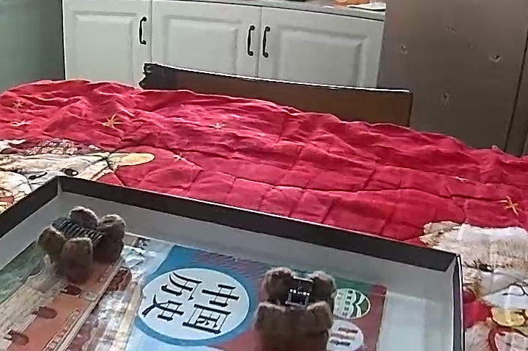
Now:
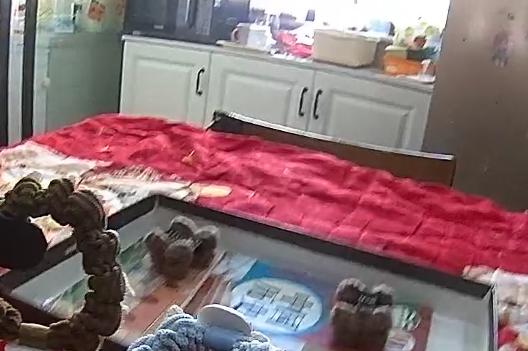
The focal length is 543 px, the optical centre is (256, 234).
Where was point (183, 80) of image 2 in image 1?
[125, 31]
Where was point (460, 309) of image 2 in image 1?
[419, 285]
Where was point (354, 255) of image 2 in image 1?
[290, 228]
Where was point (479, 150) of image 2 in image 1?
[439, 77]
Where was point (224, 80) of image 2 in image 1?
[167, 27]
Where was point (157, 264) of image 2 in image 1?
[56, 265]
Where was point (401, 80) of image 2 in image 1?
[352, 10]
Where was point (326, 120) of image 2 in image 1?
[276, 58]
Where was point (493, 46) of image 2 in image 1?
out of view
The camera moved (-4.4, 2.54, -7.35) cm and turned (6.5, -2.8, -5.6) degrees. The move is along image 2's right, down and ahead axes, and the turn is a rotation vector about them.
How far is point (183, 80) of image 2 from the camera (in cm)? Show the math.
Match in image 1: (125, 31)
Lens distortion: too large to triangulate
Depth ≈ 218.3 cm
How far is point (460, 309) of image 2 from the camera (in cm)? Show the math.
Match in image 1: (419, 285)
Lens distortion: too large to triangulate
Depth ≈ 41.9 cm
